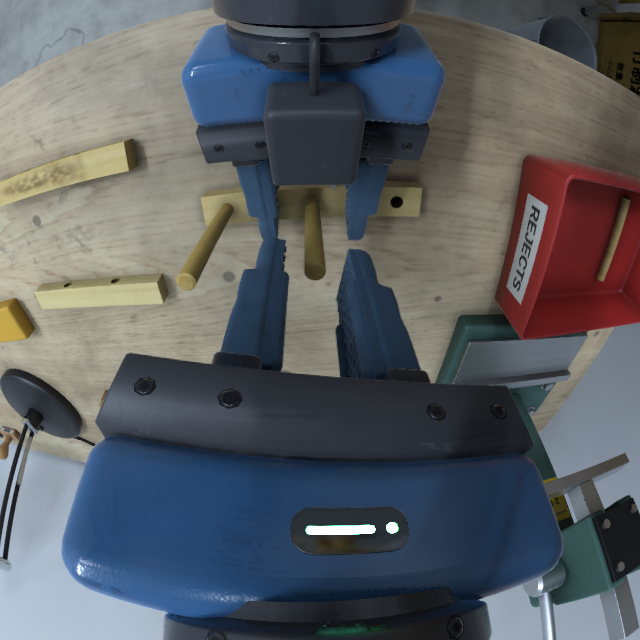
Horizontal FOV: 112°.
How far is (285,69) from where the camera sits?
84 millimetres

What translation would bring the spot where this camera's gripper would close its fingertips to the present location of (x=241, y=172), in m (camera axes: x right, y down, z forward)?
(-0.035, -0.049, -0.004)

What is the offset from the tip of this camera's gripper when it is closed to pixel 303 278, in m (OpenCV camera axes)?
(-0.011, -0.012, 0.126)

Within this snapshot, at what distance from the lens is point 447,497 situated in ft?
0.16

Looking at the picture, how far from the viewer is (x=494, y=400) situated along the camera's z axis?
71 mm

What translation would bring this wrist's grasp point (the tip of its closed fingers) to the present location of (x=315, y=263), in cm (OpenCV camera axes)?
(0.1, -0.2, -0.8)

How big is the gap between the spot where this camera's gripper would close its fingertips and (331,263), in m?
0.12

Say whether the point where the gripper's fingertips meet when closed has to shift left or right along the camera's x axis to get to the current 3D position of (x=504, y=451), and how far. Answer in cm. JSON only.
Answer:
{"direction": "right", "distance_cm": 4.4}

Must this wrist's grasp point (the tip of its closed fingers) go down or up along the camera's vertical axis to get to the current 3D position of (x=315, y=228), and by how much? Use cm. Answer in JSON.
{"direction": "up", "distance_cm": 2.6}

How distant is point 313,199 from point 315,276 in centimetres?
8.9

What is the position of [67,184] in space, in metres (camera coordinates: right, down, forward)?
(-0.199, -0.107, 0.190)

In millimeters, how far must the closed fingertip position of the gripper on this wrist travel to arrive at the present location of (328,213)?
90

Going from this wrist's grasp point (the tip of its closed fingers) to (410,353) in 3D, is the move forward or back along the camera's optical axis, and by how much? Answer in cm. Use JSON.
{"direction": "back", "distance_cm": 5.7}

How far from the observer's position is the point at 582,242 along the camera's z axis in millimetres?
252

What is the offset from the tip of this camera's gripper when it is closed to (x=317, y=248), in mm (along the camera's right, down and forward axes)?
(2, -11, 2)

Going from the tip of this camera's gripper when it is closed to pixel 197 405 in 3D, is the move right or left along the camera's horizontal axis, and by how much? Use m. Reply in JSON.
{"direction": "left", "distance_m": 0.020}

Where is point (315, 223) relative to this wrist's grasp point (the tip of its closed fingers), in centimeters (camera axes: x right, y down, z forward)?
(0.1, -3.1, 2.7)

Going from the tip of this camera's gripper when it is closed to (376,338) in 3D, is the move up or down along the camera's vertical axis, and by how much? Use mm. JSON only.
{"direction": "down", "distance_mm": 29}
